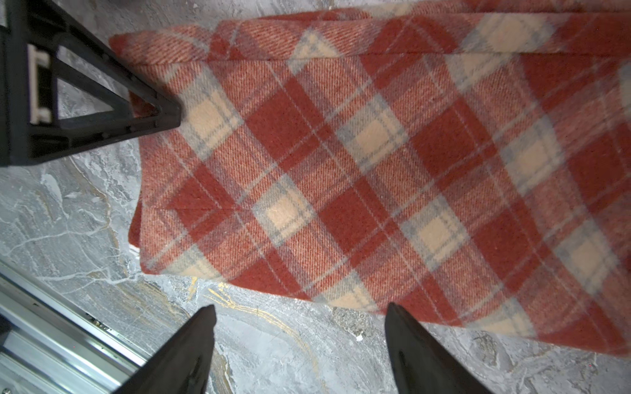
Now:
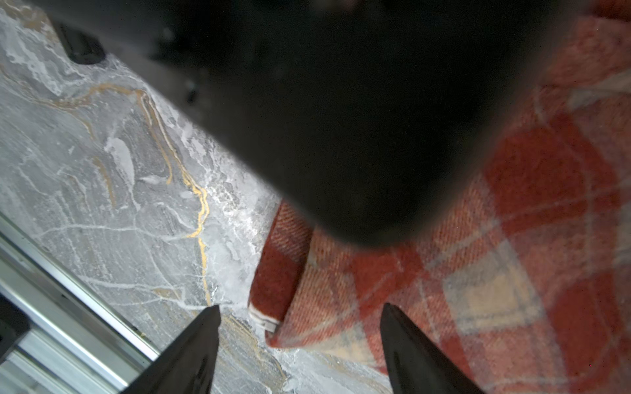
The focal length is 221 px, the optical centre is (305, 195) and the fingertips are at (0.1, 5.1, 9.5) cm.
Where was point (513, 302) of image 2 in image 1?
[295, 211]
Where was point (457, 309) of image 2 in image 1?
[267, 228]
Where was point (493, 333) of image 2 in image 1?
[293, 238]
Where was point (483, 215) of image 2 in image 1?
[265, 161]
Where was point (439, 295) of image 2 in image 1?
[253, 221]
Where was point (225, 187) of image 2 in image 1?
[118, 188]
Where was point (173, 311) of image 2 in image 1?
[104, 288]
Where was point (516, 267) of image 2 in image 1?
[293, 189]
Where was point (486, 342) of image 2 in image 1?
[292, 248]
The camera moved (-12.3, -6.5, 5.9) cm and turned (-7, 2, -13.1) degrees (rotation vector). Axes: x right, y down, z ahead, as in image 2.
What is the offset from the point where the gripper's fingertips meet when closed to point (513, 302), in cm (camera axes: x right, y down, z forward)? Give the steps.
In image 1: (295, 211)
Lens distortion: small
Corrected for the turn = (295, 211) rotated by (7, -2, 13.1) degrees = (287, 181)
Disparity in x = 287 - 513 = -226 px
Pixels from centre = 287 - 305 = -18 px
Depth = (focal length * move right - pixels from centre * move ahead) / disparity = (221 * (-12.3) - (-18) * 5.9) / (-226) = (-2718.3 - (-106.2)) / (-226) = -2612.1 / (-226) = 11.6 cm
Right of the camera ~ 11.0 cm
Down from the camera ~ 5.2 cm
From the fingertips = (right, down, depth) - fingertips = (11.0, 5.2, 11.6) - (0.1, 5.1, 9.5) = (10.9, 0.1, 2.1) cm
Between the fingers? no
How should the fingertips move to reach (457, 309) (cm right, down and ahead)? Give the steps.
In image 1: (267, 228)
Lens distortion: small
Corrected for the turn = (267, 228) rotated by (7, -2, 13.1) degrees = (256, 191)
Disparity in x = 256 - 457 = -201 px
Pixels from centre = 256 - 305 = -49 px
Depth = (focal length * move right - pixels from centre * move ahead) / disparity = (221 * (-12.3) - (-49) * 5.9) / (-201) = (-2718.3 - (-289.1)) / (-201) = -2429.2 / (-201) = 12.1 cm
Right of the camera ~ 8.3 cm
Down from the camera ~ 5.8 cm
From the fingertips = (right, down, depth) - fingertips = (8.3, 5.8, 12.1) - (0.1, 5.1, 9.5) = (8.2, 0.7, 2.6) cm
Between the fingers? no
